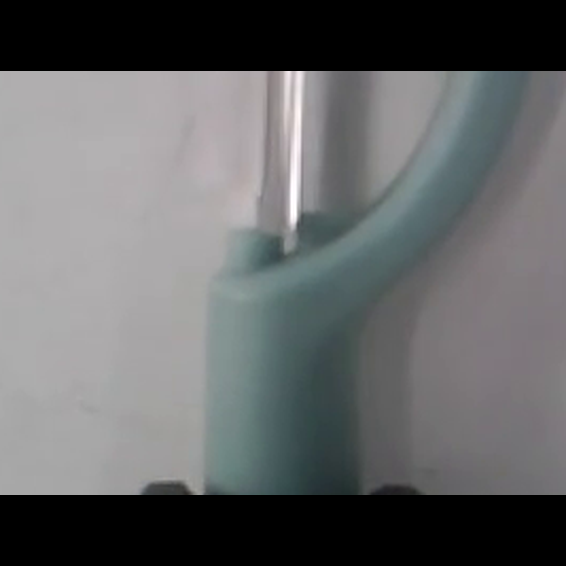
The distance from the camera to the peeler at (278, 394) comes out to 11.2 cm.
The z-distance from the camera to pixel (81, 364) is 12.5 cm.
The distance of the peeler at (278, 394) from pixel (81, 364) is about 2.7 cm.
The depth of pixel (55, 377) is 12.6 cm.
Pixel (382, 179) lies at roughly 12.1 cm from the camera.
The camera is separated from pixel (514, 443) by 12.6 cm.
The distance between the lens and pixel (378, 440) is 12.6 cm.
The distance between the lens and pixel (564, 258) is 12.2 cm.
